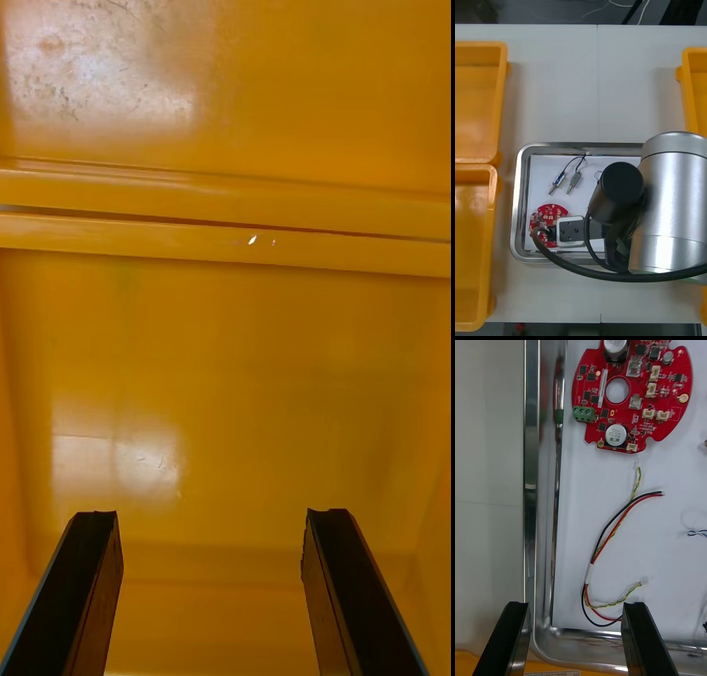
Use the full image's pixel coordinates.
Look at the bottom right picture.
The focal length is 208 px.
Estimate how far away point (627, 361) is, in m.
0.152
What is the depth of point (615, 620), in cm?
22.8
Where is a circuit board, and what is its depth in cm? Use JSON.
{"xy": [630, 392], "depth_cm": 15.7}
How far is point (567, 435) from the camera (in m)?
0.179
